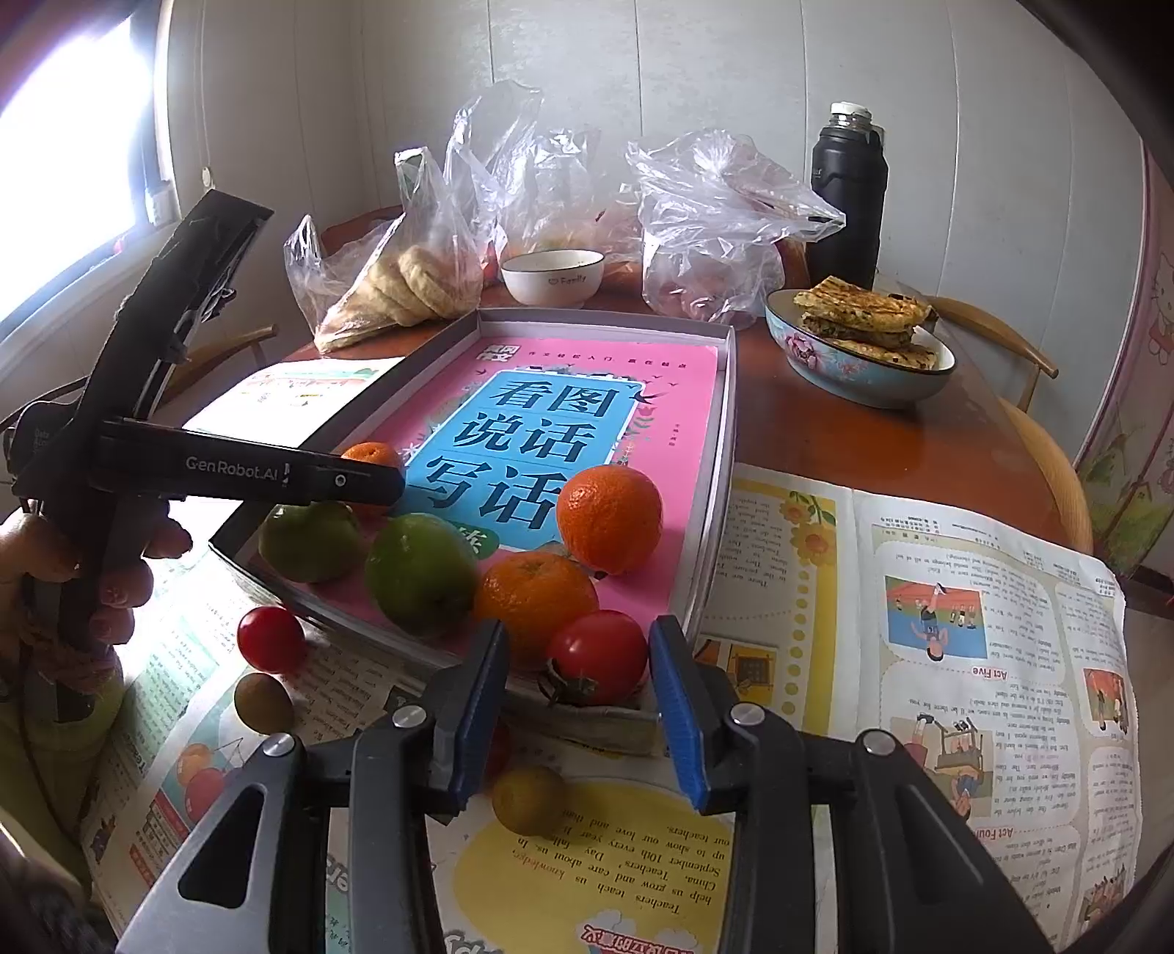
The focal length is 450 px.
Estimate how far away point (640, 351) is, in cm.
34.0
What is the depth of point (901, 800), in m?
0.049
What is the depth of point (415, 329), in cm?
46.5
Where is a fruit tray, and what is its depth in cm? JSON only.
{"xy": [511, 402], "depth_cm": 29.8}
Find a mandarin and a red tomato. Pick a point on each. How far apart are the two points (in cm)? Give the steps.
Mandarin: at (609, 511), depth ~ 16.3 cm
Red tomato: at (271, 641), depth ~ 14.8 cm
Offset in the image plane ~ 14.8 cm
Depth offset = 16.3 - 14.8 = 1.5 cm
Total distance = sqrt(offset in the image plane**2 + depth offset**2) = sqrt(14.8**2 + 1.5**2) = 14.9 cm
